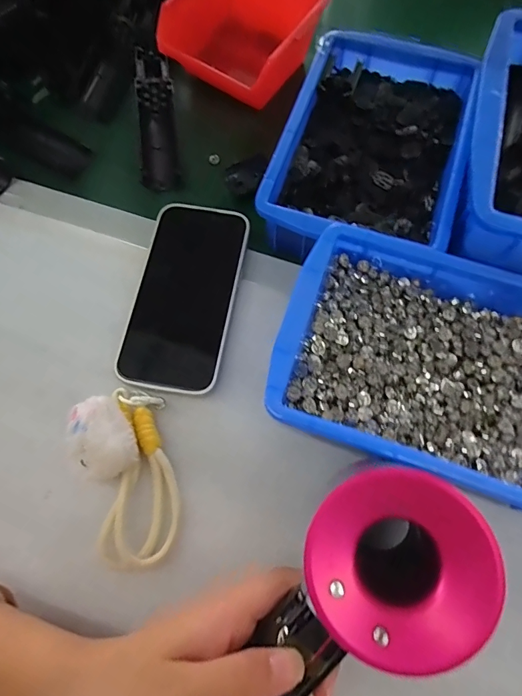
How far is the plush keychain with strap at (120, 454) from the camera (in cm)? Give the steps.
Edges: (115, 390), (145, 568)
Physical size ~ 11.1 cm
Size in the image = sqrt((145 - 115)**2 + (568 - 390)**2) = 181 px
Focal length ~ 420 px
Depth = focal length * physical size / size in the image = 420 * 11.1 / 181 = 25.8 cm
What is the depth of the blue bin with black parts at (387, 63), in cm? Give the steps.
Edges: (321, 39), (319, 236)
Physical size ~ 16.0 cm
Size in the image = sqrt((321 - 319)**2 + (236 - 39)**2) = 197 px
Depth = focal length * physical size / size in the image = 420 * 16.0 / 197 = 34.1 cm
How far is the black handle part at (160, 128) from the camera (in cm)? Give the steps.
Edges: (150, 50), (162, 192)
Physical size ~ 13.0 cm
Size in the image = sqrt((162 - 150)**2 + (192 - 50)**2) = 143 px
Depth = focal length * physical size / size in the image = 420 * 13.0 / 143 = 38.2 cm
